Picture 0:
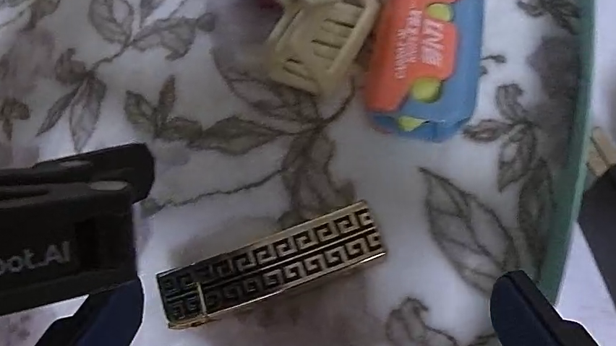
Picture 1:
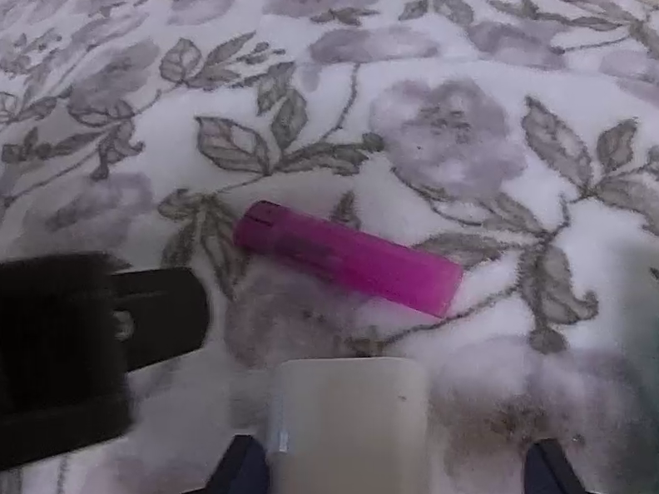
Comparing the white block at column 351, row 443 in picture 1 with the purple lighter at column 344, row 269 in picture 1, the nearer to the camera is the white block.
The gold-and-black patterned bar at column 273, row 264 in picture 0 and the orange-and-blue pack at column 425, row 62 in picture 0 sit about 8.8 cm from each other.
